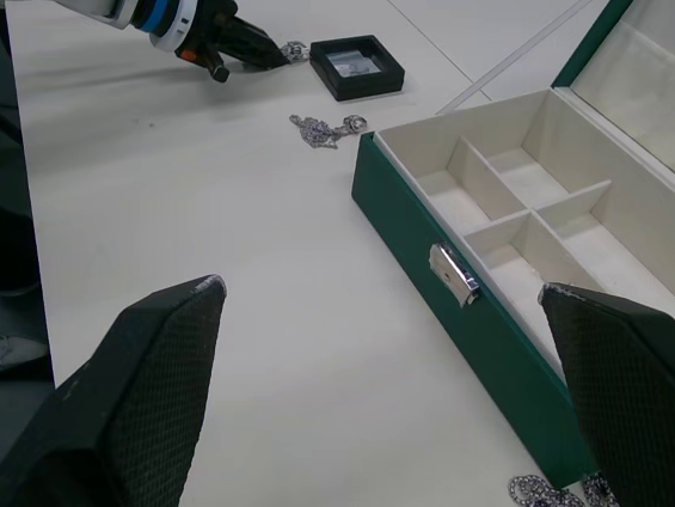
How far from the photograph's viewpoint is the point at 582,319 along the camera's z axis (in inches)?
3.38

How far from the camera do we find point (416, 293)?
0.296 m

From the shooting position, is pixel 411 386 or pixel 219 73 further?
pixel 219 73

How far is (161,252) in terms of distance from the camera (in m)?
0.299

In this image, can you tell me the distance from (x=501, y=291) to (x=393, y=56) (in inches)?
11.40

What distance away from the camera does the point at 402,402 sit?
0.827 feet

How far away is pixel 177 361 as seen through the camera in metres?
0.075

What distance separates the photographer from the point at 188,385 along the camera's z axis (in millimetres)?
80

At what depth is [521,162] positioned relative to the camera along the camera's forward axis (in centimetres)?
38.0

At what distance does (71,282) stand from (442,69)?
0.381 metres

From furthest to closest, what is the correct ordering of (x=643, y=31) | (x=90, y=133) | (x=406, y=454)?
1. (x=90, y=133)
2. (x=643, y=31)
3. (x=406, y=454)

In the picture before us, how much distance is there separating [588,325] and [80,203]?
32.5 centimetres

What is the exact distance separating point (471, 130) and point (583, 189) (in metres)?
0.089

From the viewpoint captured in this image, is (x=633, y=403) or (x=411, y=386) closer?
(x=633, y=403)

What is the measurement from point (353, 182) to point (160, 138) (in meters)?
0.157

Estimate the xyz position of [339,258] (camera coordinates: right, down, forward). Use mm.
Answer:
(2, 4, 308)

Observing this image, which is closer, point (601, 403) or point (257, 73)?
point (601, 403)

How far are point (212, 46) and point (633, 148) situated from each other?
32.6 centimetres

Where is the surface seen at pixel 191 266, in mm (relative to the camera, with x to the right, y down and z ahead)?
(-91, 8, 294)

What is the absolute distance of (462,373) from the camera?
10.43 inches

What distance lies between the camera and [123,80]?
1.330 ft

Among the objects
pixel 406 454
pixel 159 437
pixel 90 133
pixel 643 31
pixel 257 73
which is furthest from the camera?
pixel 257 73

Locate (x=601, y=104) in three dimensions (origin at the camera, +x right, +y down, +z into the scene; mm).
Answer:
(197, -111, 340)
